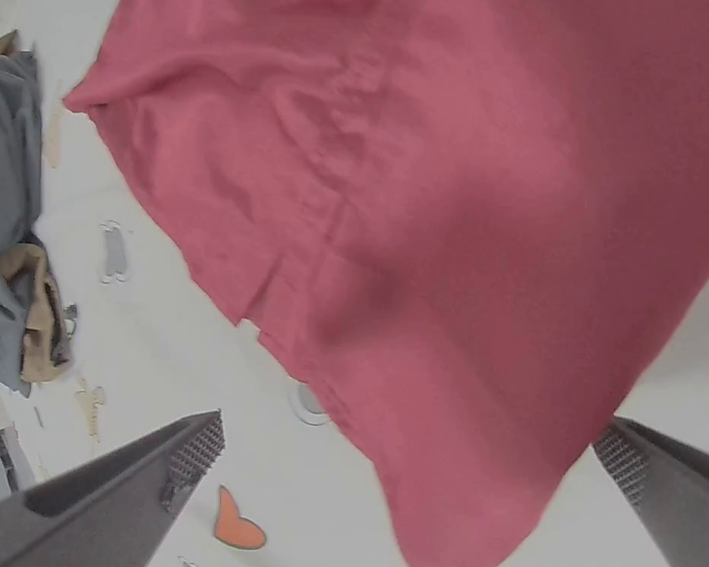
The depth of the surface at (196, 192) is 173mm.
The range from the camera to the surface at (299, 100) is 129mm.
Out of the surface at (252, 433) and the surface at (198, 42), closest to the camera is the surface at (198, 42).
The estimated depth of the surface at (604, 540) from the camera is 112mm.
